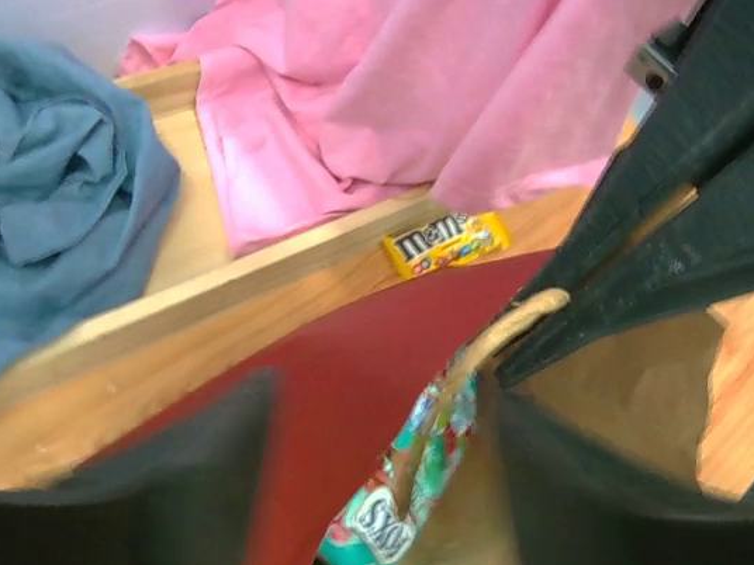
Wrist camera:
how much do we shift the wrist sideways to center the fingers on the green packet seen at column 367, row 538
Use centimeters.
Answer: 1.1 cm left
Relative to the gripper, is the blue-grey cloth seen at column 52, row 179 on the left?
A) Yes B) No
Answer: A)
The blue-grey cloth seen at column 52, row 179: how far in front of the fingers, along the direction the hand points?
A) 26.0 cm B) 41.4 cm
Answer: A)
Robot self-check: advance 7 cm in gripper direction; still short of the green packet seen at column 367, row 538?
A) Yes B) No
Answer: B)
